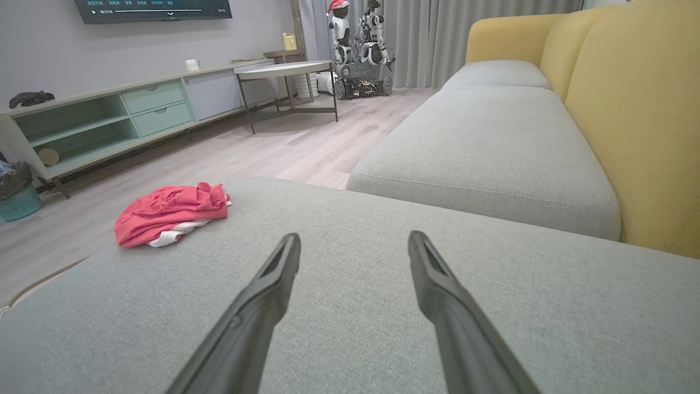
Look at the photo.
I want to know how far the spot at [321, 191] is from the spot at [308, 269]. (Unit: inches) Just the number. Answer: 9.1
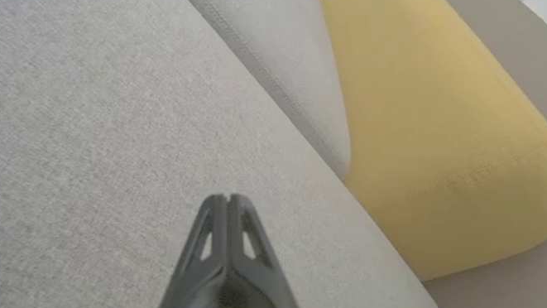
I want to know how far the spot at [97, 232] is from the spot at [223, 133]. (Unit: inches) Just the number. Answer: 6.2
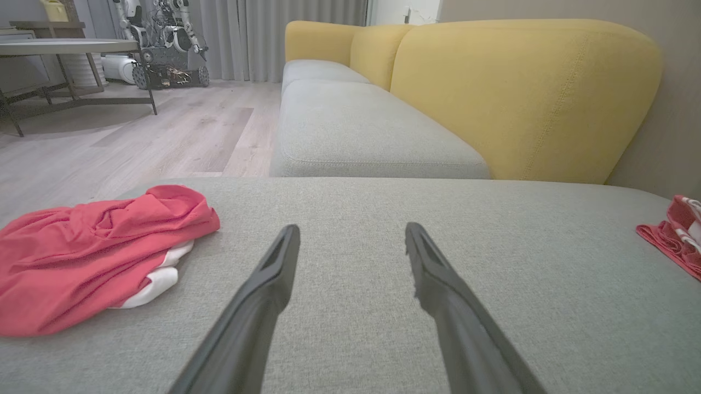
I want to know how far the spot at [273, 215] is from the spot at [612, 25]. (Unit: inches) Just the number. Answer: 32.1
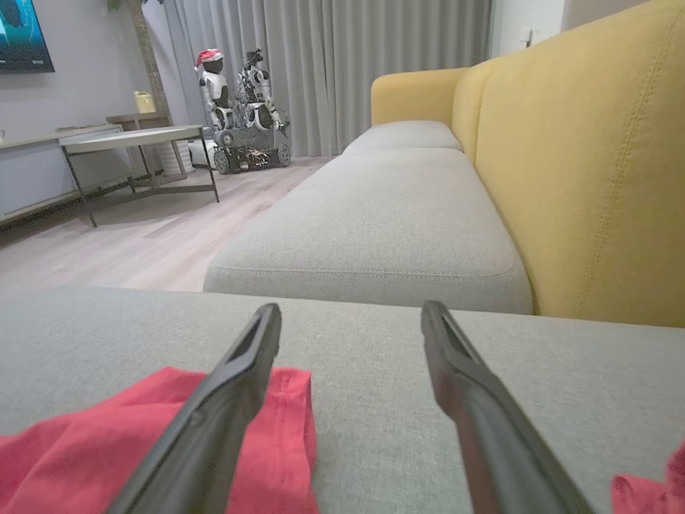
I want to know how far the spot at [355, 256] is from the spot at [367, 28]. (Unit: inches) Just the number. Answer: 134.0
